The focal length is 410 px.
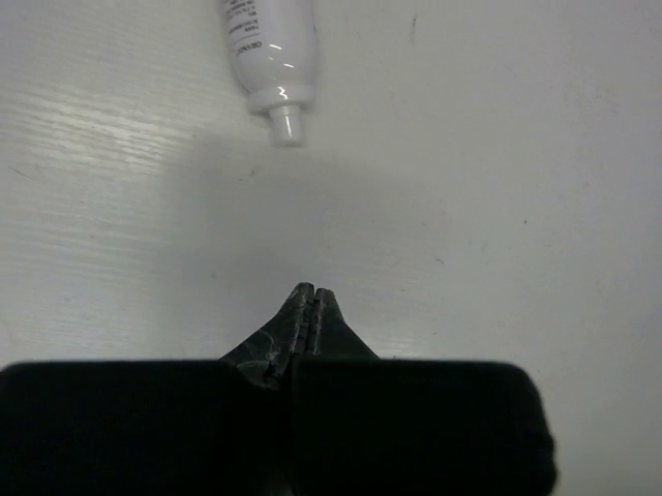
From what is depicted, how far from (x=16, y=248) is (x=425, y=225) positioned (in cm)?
24.0

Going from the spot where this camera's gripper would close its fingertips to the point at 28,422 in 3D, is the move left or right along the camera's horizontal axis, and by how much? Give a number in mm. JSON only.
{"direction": "left", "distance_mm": 17}

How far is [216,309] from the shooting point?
9.70 inches

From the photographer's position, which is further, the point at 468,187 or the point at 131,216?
the point at 468,187

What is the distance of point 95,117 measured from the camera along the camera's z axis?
0.21 m

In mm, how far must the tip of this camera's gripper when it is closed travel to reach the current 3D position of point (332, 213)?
115

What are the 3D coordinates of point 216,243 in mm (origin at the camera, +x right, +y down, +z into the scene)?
(-67, -5, 239)

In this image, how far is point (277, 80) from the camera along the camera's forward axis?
19.7 centimetres

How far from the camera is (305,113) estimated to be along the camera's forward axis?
9.44 inches

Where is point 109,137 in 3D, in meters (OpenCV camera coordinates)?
(-0.116, -0.060, 0.211)

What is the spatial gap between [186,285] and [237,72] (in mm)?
121

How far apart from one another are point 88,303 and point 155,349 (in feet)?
0.15

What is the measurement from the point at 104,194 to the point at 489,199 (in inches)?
9.74

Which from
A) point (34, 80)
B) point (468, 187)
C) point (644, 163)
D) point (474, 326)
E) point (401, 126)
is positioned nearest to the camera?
point (34, 80)

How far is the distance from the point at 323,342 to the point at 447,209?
0.21 meters

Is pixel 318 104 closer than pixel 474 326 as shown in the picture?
Yes

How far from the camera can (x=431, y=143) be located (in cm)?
26.9

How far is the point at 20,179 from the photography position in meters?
0.20

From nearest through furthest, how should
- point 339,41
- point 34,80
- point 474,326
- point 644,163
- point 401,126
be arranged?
point 34,80 → point 339,41 → point 401,126 → point 474,326 → point 644,163

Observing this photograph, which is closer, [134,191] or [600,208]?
[134,191]

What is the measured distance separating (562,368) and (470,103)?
0.24 m

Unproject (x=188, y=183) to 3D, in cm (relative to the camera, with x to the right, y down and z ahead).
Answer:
(-8.0, -3.8, 22.7)

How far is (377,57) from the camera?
0.25 meters

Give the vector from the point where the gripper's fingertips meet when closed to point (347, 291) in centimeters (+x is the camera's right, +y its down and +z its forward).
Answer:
(1.7, 1.0, 12.2)

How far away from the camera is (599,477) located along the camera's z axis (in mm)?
396

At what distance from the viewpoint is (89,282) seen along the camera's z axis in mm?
221

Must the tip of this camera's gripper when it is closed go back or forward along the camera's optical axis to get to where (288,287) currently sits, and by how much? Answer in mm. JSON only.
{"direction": "forward", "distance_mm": 108}
